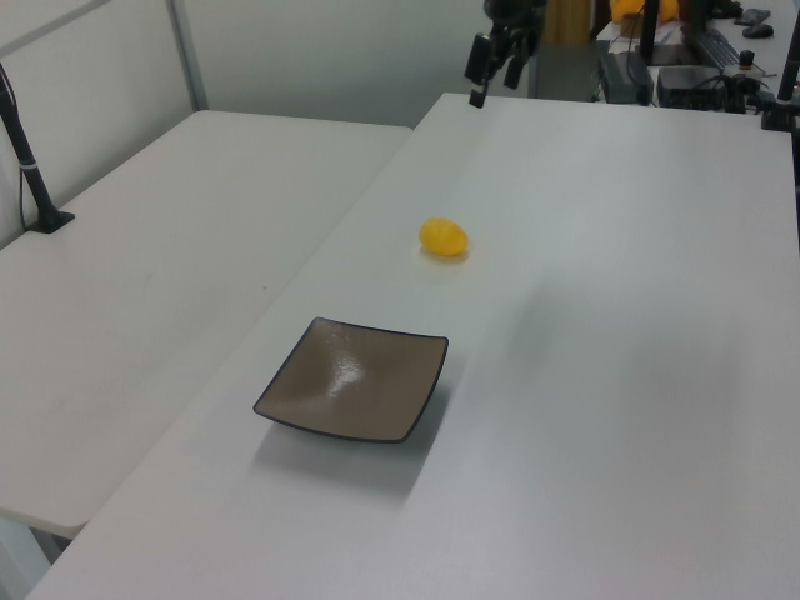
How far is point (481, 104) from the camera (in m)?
1.07
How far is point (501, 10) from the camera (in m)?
0.99
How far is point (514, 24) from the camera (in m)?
1.00
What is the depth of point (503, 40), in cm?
101.4
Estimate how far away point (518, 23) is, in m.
0.99
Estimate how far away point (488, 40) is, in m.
1.00
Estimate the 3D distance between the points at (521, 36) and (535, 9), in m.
0.06
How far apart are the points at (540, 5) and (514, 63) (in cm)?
12.9
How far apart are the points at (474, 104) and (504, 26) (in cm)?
11.5
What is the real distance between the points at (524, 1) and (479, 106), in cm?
15.4
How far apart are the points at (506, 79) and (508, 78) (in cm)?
0.3
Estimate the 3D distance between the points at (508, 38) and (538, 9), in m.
0.05
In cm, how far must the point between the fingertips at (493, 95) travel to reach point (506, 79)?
4.6
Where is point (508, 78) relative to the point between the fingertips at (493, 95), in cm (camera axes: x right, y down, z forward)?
2.5, -3.2, 2.2
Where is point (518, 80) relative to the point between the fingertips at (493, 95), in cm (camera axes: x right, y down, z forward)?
3.8, -2.6, 1.4
